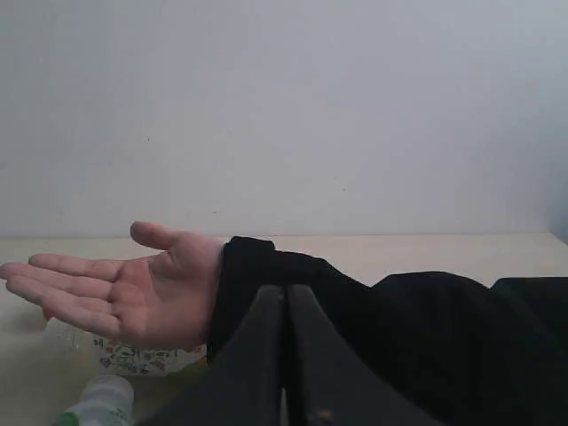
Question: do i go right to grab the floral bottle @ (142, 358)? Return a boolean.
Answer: false

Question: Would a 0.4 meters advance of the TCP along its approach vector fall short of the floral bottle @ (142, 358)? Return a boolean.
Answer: false

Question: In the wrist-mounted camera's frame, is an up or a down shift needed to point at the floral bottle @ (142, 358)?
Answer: down

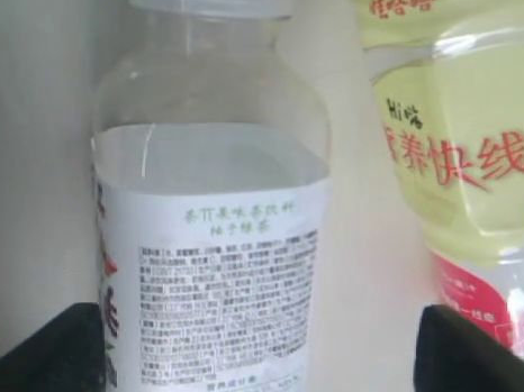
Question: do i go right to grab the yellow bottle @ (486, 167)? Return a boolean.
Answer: true

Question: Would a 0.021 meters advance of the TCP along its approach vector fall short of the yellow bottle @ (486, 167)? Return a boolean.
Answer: true

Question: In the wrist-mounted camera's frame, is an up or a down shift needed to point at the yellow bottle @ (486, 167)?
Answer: up

